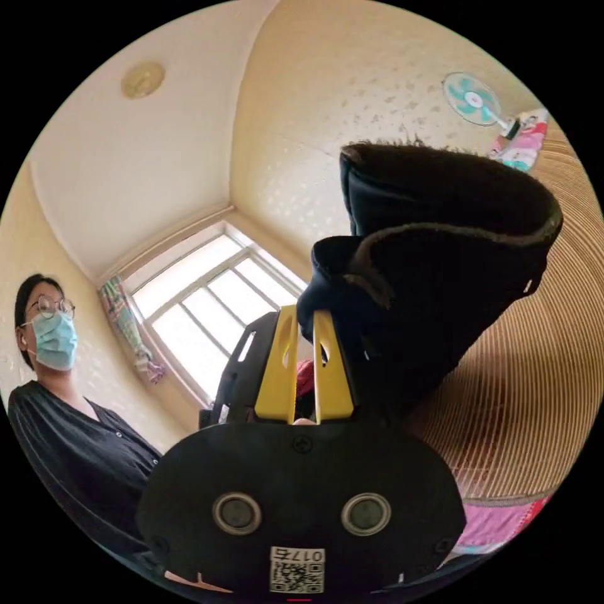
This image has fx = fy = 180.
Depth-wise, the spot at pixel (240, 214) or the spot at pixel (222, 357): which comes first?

The spot at pixel (222, 357)

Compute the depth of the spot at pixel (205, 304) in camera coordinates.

2.16 m

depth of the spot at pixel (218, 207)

2.50 m

